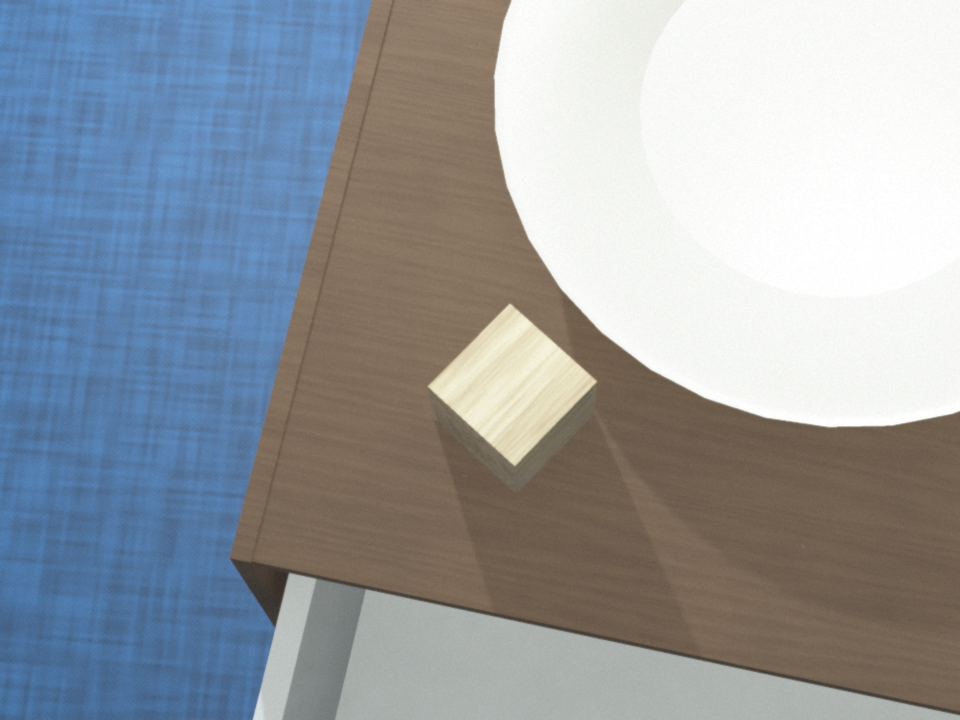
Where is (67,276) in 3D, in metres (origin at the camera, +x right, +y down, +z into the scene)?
(-0.180, -0.036, 0.983)

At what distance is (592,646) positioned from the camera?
2.485 ft

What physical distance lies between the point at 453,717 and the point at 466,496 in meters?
0.164

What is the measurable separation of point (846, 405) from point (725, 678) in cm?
18.3

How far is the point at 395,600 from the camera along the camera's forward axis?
0.764 m

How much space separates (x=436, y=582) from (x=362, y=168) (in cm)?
12.1

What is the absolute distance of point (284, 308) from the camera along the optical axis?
3.201 feet

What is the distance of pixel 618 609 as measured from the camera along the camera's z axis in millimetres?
600

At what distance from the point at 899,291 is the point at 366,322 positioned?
0.484 ft

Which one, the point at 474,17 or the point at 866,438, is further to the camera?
the point at 474,17

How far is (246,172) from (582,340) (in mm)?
402

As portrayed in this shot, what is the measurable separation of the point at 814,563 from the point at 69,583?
0.431 metres

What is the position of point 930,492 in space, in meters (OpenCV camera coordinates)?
(0.122, 0.036, 0.607)

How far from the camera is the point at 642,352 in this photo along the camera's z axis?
1.975 feet

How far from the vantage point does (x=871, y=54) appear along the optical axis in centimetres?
64.1

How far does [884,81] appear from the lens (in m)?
0.638

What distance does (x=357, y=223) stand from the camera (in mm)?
635

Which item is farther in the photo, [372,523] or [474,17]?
[474,17]

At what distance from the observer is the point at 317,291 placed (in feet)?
2.062

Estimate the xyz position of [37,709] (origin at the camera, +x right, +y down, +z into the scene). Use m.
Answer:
(-0.183, 0.144, 0.928)
